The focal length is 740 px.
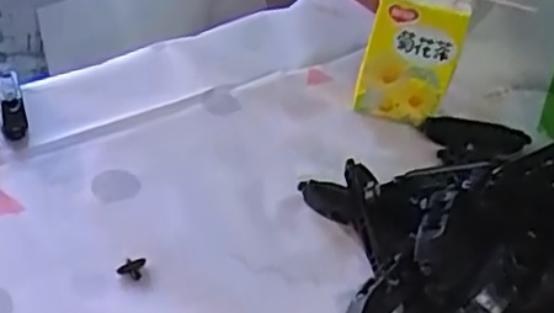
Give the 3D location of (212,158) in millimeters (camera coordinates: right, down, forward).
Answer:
(-46, 1, 532)

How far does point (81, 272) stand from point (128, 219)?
52mm

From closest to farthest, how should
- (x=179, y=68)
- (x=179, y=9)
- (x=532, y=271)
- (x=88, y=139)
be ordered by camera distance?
(x=532, y=271) → (x=88, y=139) → (x=179, y=68) → (x=179, y=9)

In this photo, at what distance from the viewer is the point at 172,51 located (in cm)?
61.0

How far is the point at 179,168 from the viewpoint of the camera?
0.518 metres

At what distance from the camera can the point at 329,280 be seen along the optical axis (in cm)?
47.0

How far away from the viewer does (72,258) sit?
440 mm

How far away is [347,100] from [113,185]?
8.19 inches

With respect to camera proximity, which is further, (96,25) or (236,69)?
(96,25)

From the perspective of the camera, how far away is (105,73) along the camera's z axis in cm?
58.0

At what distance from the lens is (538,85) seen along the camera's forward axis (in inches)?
23.21

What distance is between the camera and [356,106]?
0.596 metres

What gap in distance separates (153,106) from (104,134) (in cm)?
4.7

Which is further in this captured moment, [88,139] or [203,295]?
[88,139]

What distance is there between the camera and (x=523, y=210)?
1.570ft

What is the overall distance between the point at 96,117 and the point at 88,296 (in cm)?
15.9

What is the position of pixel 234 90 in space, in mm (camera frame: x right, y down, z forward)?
(-34, -52, 587)

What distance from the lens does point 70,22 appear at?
989 mm

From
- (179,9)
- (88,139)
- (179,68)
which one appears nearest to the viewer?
(88,139)

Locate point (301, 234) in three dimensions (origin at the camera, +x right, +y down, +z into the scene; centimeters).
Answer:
(1.6, 5.2, 50.1)

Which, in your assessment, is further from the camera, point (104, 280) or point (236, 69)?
point (236, 69)

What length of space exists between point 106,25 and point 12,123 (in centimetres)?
51.5

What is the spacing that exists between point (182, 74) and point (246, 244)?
0.548 feet
